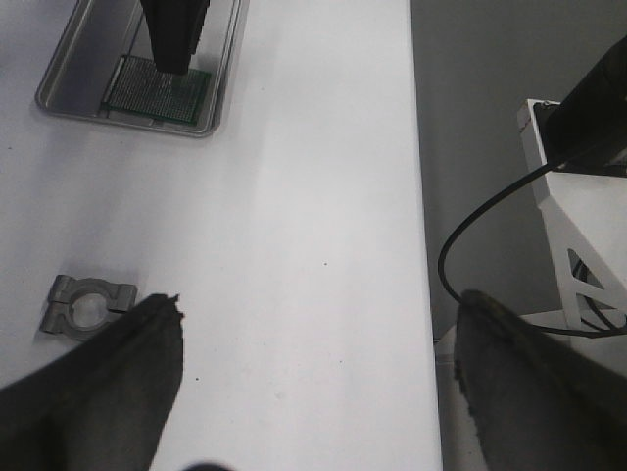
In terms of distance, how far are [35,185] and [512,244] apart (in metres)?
0.984

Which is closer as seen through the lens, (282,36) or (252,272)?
(252,272)

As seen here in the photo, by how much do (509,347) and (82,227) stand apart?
0.331 metres

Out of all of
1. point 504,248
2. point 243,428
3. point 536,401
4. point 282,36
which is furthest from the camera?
point 504,248

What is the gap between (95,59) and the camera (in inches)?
16.50

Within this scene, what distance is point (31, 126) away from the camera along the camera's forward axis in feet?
1.252

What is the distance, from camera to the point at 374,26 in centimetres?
50.1

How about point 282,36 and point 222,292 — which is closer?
point 222,292

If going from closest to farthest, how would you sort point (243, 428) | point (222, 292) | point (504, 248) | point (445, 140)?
1. point (243, 428)
2. point (222, 292)
3. point (504, 248)
4. point (445, 140)

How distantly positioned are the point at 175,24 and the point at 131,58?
0.338 feet

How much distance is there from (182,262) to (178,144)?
4.09 inches

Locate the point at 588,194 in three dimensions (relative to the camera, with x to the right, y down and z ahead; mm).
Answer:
(248, -17, 439)

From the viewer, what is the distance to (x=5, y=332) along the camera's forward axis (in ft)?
1.017

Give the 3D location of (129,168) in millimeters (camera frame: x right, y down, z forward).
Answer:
(-145, -36, 379)

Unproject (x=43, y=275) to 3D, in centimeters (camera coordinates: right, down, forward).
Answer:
(-18.5, 4.2, 33.0)

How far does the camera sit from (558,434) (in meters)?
0.075

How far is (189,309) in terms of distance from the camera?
0.336m

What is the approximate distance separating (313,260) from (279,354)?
0.075 metres

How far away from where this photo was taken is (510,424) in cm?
8.9

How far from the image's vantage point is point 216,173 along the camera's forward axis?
0.389m

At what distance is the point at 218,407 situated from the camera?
0.310 meters

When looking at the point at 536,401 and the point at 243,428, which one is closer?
the point at 536,401

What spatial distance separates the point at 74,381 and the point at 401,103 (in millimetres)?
423
